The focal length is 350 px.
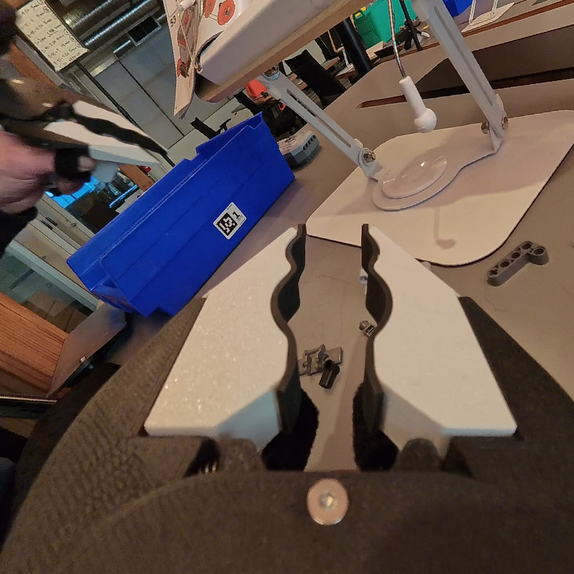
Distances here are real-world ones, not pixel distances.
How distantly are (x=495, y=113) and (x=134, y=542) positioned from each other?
296 mm

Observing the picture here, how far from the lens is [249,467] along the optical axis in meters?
0.060

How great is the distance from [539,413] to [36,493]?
0.086 m

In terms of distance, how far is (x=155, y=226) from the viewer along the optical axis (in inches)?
15.62

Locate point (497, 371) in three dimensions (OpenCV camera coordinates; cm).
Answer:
(4.5, 1.8, 7.0)

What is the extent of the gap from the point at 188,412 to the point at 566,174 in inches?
10.09

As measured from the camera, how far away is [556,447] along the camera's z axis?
57mm

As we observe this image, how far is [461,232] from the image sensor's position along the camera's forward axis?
0.725 feet

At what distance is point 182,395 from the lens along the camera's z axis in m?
0.073

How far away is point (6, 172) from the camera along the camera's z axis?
392 mm

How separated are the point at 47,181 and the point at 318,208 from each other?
0.304 m

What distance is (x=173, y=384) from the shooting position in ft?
0.248

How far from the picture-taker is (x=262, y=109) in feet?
14.535

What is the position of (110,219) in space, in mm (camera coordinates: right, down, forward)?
(-1022, -422, 2213)

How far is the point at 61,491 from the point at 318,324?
207 millimetres

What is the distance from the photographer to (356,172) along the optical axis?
1.276 feet

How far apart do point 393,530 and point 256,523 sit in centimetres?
1.9

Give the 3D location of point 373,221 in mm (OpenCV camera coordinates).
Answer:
(80, -60, 299)
